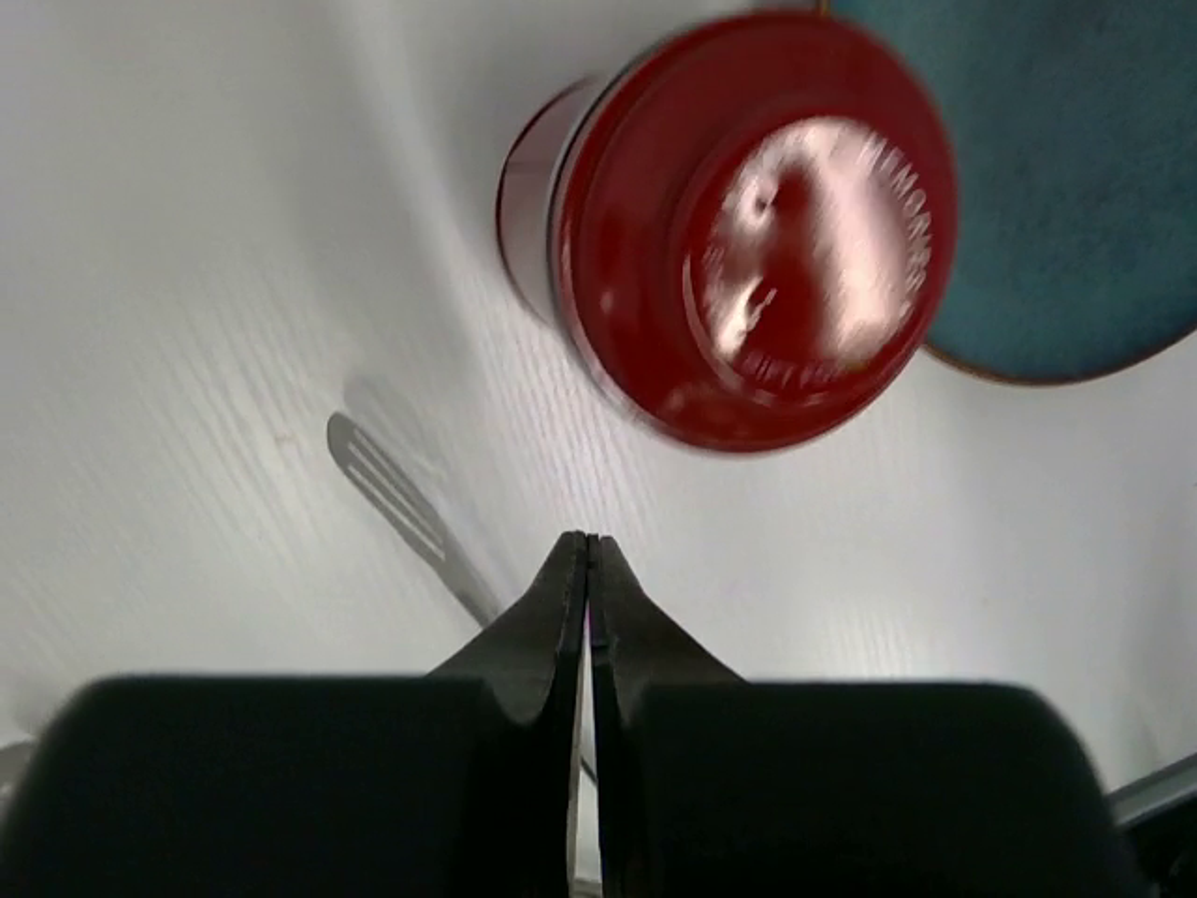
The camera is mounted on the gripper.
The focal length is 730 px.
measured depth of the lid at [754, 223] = 12.2 centimetres
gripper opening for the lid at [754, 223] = 7.4 centimetres
